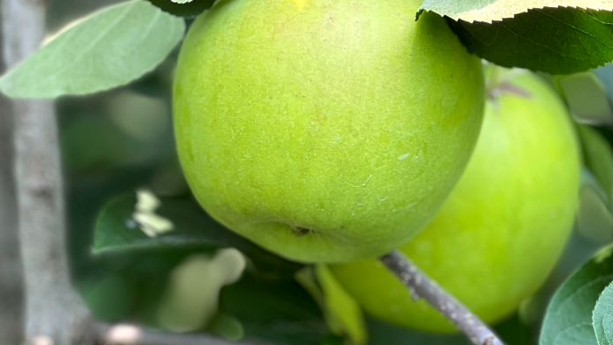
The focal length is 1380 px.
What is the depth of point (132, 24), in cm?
35.8
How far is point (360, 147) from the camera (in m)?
0.302
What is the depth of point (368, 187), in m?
0.306
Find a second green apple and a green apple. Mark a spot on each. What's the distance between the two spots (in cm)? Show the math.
Second green apple: pixel (490, 214), depth: about 37.0 cm
Green apple: pixel (325, 114), depth: about 30.0 cm
Gap across the image: about 5.2 cm
Depth gap = 37.0 - 30.0 = 7.0 cm
Straight-line distance = sqrt(gap across the image^2 + depth gap^2) = sqrt(5.2^2 + 7.0^2) = 8.7 cm
